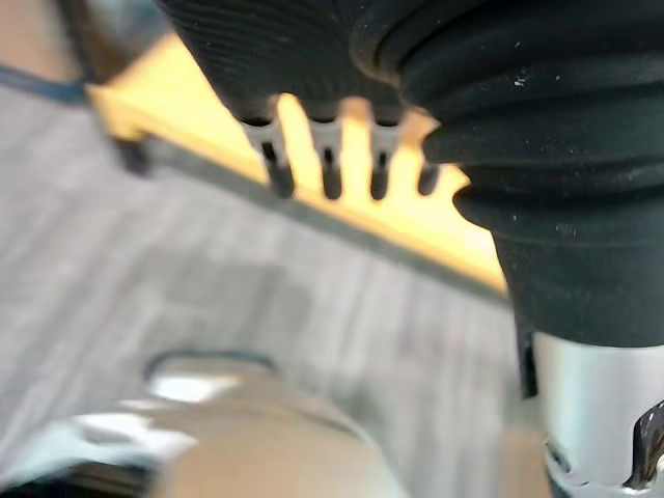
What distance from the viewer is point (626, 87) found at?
0.156 feet

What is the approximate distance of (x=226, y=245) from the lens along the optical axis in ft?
1.86

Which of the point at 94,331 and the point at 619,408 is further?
the point at 94,331

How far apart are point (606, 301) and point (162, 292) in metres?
0.56

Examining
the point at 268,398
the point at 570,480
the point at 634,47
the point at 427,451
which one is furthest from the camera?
the point at 427,451

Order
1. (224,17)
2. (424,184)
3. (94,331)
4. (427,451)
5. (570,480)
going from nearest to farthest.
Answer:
(224,17)
(570,480)
(424,184)
(94,331)
(427,451)

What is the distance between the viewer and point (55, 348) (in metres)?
0.44

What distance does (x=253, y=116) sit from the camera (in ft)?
0.38

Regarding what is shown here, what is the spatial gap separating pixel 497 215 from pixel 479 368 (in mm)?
688

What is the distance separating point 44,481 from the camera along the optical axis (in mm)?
176

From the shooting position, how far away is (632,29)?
44mm

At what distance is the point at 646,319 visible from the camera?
6.7 cm

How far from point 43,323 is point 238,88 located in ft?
1.78

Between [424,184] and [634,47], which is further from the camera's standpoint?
[424,184]

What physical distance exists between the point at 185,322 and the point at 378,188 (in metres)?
0.45

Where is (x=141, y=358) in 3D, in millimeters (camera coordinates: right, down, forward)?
(-298, 146, 470)

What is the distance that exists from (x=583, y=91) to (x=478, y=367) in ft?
2.32

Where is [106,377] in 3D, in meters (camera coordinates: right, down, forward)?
(-0.335, 0.167, 0.450)

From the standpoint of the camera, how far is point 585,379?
82 mm

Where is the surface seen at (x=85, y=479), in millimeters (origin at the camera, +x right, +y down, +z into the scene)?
(-148, 127, 180)

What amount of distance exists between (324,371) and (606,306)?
0.53 metres

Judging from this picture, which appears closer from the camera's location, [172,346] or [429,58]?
[429,58]

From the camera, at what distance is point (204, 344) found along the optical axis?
19.79 inches
